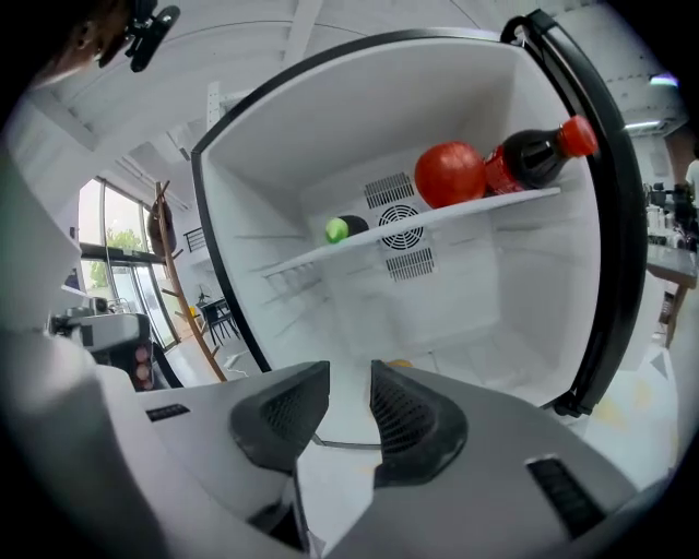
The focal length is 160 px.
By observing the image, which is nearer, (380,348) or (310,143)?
(310,143)

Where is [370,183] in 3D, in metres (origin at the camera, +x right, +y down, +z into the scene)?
(0.038, -0.181, 0.283)

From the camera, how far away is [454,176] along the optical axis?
12.7 centimetres

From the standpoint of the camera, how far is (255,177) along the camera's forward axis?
0.629ft

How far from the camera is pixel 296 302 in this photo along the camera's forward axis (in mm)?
233

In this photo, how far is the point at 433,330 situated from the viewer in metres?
0.33

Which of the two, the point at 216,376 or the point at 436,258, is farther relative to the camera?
the point at 216,376

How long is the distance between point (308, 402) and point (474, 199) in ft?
0.72

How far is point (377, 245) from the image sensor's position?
313 mm

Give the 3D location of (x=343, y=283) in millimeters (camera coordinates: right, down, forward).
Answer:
(-15, 7, 345)

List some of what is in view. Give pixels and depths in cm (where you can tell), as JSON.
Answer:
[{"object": "shelf", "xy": [437, 218], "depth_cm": 13.2}, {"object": "red round fruit", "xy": [451, 174], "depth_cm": 12.8}, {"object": "dark bottle", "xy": [536, 157]}, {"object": "green fruit", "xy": [338, 230], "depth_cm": 15.6}]

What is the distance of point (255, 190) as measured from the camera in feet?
0.63

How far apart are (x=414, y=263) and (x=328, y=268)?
0.573ft

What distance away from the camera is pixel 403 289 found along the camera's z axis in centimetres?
32.3

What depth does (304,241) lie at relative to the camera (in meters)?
0.29

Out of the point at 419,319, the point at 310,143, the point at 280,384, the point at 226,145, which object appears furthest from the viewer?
the point at 419,319

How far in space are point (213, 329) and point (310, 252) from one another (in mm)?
3102

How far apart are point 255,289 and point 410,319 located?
29.3 cm
